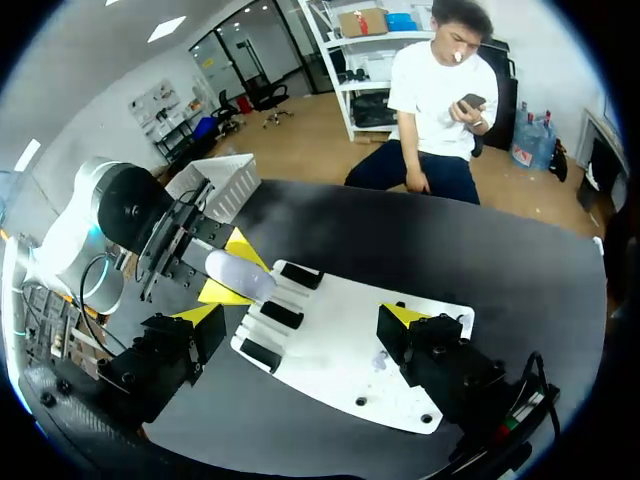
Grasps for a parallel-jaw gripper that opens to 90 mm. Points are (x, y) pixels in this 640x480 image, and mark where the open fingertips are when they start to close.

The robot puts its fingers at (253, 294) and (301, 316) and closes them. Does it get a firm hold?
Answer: No

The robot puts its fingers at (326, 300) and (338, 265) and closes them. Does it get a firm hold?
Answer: No

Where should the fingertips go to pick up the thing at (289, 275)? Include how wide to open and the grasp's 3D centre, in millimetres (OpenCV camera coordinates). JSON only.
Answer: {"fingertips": [[298, 293], [311, 267]], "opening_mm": 42, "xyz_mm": [-4, 66, 291]}

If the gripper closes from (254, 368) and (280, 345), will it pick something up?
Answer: Yes

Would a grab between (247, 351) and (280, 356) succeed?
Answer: No

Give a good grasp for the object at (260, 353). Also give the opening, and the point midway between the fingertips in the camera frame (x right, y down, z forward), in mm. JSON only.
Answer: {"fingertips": [[260, 369], [274, 343]], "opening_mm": 42, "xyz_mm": [-53, 160, 236]}

